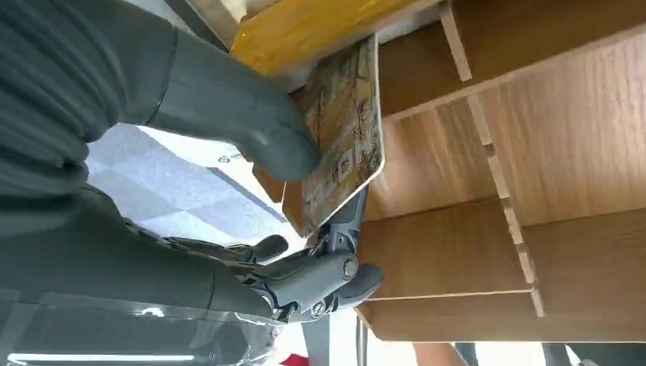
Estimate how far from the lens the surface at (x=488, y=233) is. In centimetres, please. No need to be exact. 18 cm, roughly.
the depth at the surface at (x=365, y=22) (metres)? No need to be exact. The depth is 0.11 m.
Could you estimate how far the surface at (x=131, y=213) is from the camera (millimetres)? It's roughly 2330 mm from the lens.
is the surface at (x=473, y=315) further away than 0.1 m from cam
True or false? True
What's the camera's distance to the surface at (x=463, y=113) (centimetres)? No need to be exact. That's 17 cm.
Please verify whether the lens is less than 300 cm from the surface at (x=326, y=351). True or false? True
